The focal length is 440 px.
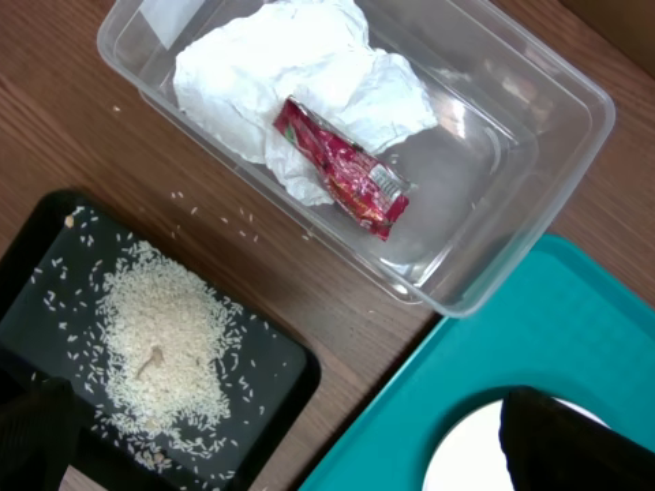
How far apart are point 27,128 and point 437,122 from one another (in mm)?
364

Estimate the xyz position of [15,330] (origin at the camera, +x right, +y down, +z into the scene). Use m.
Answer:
(-0.278, 0.076, 0.372)

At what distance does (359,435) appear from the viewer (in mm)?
398

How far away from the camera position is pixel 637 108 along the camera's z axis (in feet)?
1.403

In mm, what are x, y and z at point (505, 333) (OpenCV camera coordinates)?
(159, 79, 411)

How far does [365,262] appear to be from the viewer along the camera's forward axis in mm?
402

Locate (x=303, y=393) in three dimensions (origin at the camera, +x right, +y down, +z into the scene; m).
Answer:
(-0.022, 0.131, 0.392)

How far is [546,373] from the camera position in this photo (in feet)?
1.357

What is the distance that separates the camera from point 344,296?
40.1 centimetres

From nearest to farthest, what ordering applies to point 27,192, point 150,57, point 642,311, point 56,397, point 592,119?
point 56,397 < point 592,119 < point 150,57 < point 27,192 < point 642,311

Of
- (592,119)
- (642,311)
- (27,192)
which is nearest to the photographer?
(592,119)

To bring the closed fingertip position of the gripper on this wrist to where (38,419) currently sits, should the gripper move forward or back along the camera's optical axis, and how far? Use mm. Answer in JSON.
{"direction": "back", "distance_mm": 18}

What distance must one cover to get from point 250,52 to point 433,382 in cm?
33.0

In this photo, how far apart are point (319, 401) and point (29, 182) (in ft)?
1.078

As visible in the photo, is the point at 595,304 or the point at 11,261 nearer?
the point at 11,261

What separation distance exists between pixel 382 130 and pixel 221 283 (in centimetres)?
19.2

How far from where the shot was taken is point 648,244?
0.427 metres

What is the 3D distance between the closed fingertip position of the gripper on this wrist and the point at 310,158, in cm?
29.5

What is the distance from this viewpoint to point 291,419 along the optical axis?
385 millimetres

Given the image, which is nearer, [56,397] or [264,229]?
[56,397]

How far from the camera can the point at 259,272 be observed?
39.4cm

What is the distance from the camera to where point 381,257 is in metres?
0.402

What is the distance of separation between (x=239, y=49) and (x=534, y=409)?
1.196ft

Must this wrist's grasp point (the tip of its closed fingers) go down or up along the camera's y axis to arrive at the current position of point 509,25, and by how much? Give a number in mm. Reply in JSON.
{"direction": "up", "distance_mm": 182}

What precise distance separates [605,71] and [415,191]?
21.0 centimetres

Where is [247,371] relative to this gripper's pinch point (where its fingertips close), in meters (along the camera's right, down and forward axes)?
(-0.063, 0.078, 0.294)
